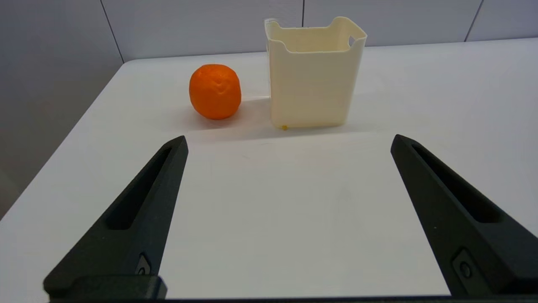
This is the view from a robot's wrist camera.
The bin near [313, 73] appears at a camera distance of 0.33 meters.
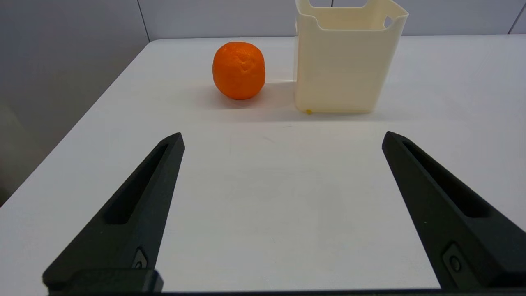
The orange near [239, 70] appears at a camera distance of 0.34 meters.
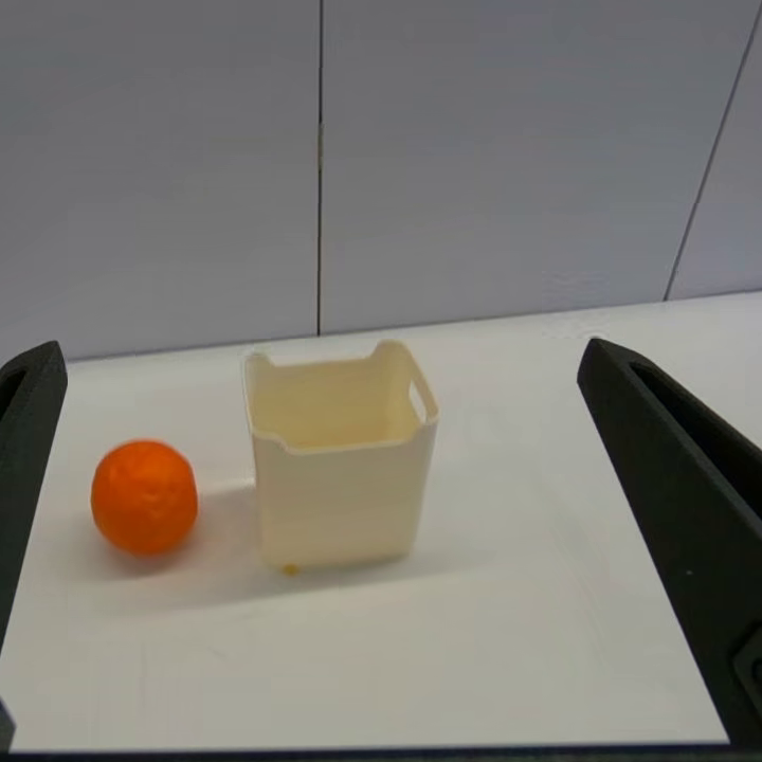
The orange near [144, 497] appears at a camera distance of 0.45 meters.
